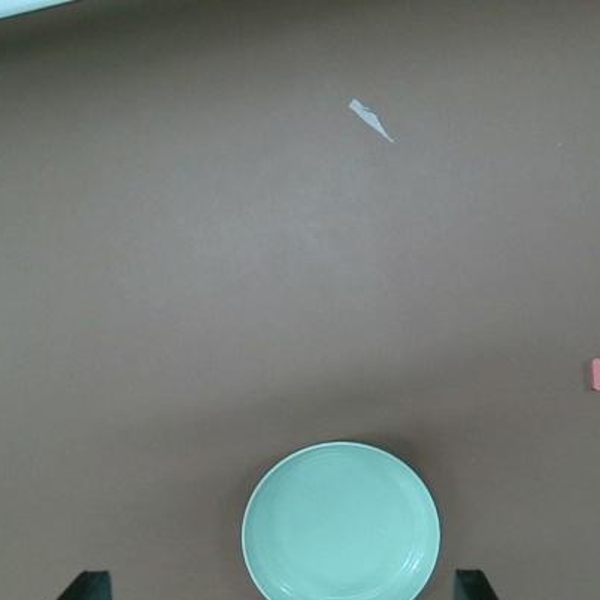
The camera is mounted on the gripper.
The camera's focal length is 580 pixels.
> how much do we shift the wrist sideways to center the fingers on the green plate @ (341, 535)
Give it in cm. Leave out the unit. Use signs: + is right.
+3.0
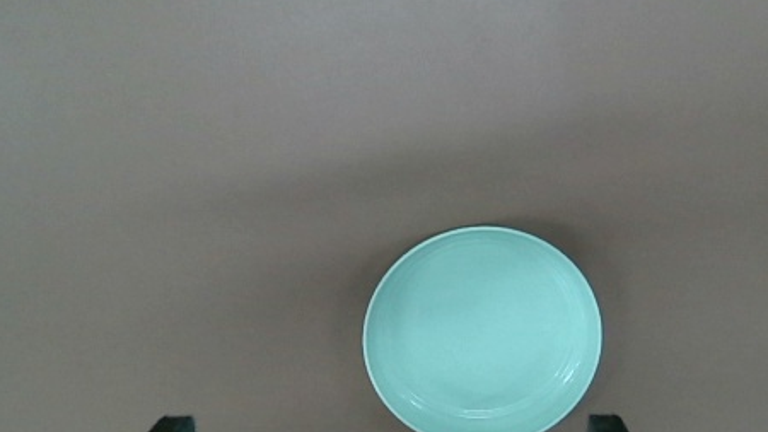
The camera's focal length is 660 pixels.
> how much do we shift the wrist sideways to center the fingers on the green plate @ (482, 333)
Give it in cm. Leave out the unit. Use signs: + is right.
+5.0
